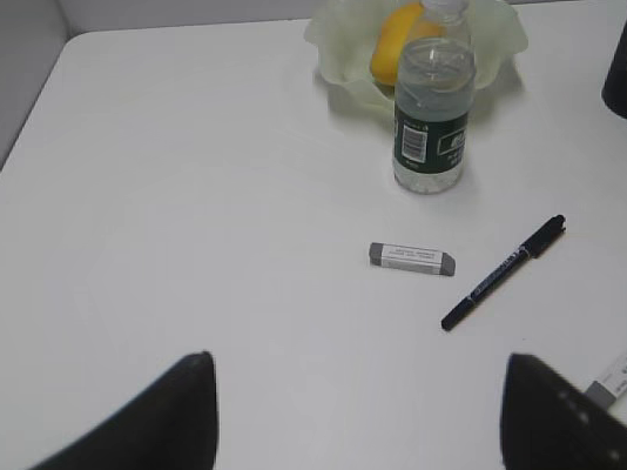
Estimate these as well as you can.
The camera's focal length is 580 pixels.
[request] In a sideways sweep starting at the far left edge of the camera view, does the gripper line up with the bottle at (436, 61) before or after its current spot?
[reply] after
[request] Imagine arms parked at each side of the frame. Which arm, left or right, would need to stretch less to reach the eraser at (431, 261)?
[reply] right
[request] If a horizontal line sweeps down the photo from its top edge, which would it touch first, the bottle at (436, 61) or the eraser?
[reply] the bottle
